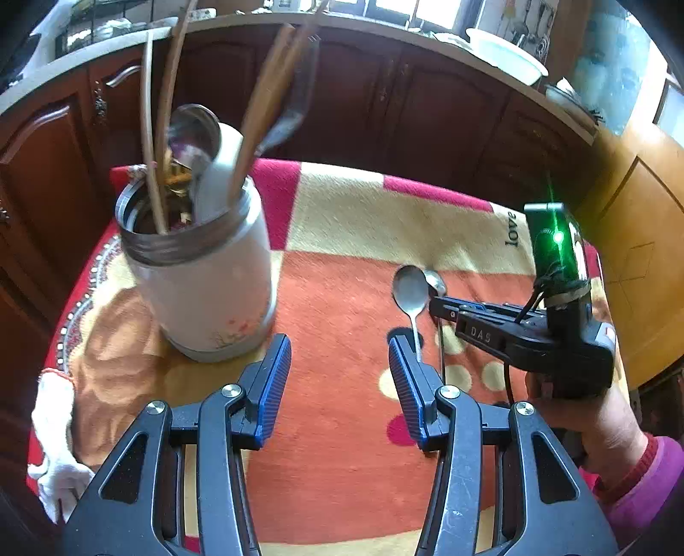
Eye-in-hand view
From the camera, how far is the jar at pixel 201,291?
12.6 cm.
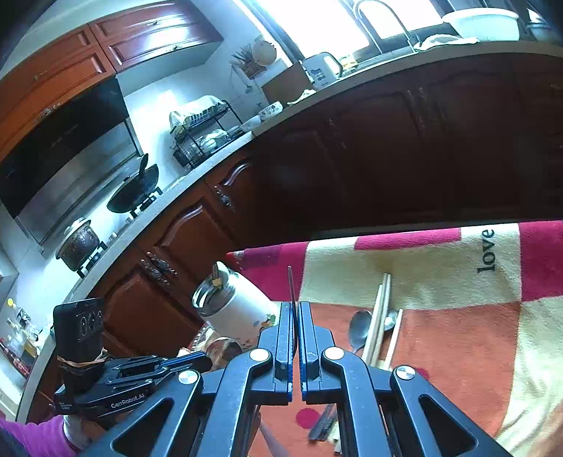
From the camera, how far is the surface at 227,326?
29.9 cm.
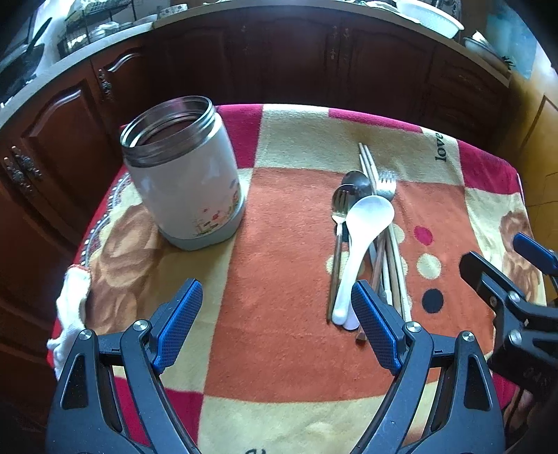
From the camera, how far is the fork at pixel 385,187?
22.6 cm.
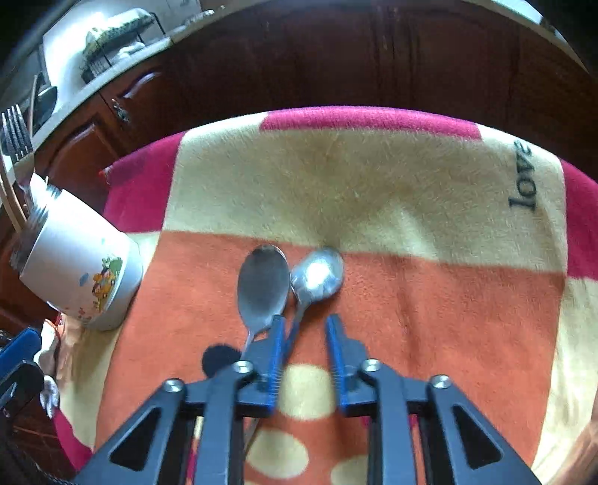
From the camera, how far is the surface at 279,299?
13.1 cm.
